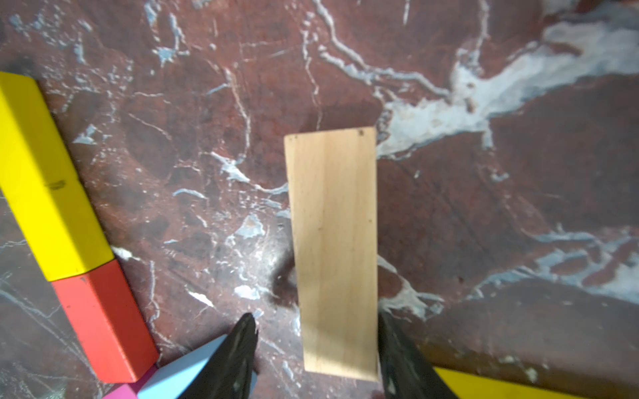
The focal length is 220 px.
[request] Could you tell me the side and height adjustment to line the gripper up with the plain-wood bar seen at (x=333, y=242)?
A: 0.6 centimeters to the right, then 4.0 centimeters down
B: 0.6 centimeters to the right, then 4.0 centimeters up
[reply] B
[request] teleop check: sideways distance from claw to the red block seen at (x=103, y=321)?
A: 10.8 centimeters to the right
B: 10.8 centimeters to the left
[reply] B
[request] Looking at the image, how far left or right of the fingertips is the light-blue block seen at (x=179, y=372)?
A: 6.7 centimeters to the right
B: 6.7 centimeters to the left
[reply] B
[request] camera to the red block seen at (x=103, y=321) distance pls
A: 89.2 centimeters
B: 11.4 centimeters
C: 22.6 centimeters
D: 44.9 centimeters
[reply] B
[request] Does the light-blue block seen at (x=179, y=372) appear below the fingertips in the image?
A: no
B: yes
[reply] B
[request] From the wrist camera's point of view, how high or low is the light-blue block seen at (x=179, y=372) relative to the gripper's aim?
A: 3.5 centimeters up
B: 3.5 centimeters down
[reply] B
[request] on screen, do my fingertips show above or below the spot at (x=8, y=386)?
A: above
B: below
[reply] A
